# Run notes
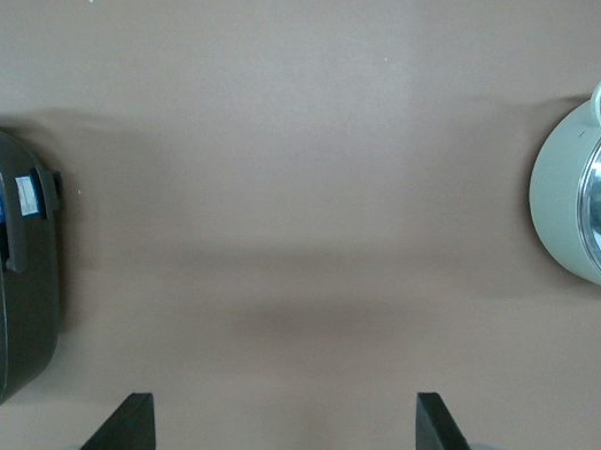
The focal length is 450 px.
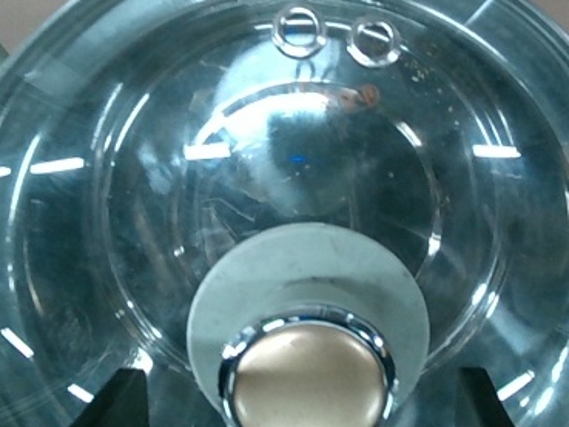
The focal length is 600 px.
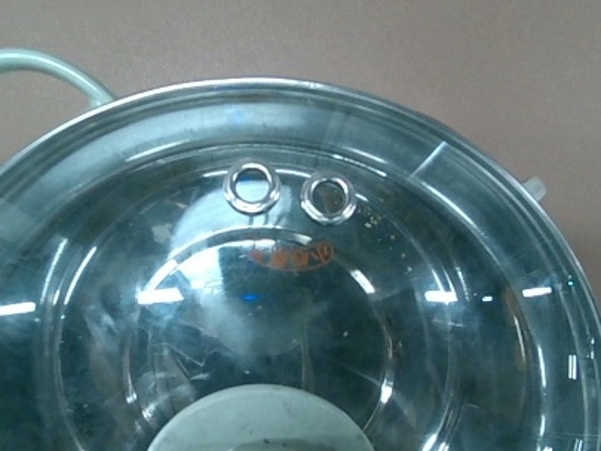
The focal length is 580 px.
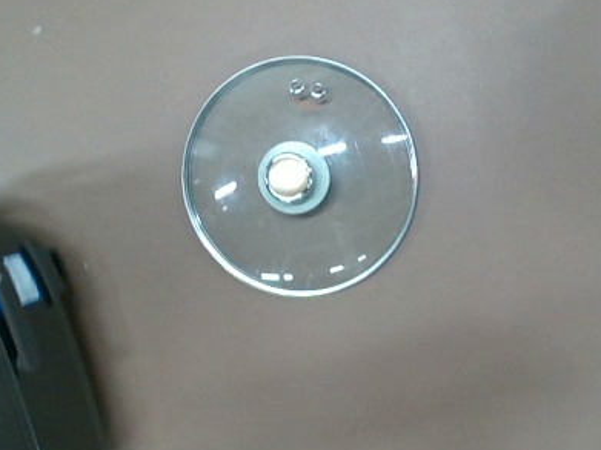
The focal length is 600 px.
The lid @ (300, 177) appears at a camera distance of 551 mm.
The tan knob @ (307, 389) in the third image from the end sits 154 mm from the camera.
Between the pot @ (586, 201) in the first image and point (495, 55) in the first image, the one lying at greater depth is point (495, 55) in the first image.
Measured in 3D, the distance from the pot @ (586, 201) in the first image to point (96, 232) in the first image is 603 mm.
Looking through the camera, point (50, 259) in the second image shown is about 234 mm away.
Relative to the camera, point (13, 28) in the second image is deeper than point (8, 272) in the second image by 93 mm.
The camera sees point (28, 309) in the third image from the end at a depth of 231 mm.
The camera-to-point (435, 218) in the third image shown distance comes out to 202 mm.
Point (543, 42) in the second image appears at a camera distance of 185 mm.
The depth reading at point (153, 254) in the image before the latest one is 218 mm.
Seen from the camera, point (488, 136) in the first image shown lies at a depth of 569 mm.
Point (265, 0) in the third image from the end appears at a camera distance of 197 mm.
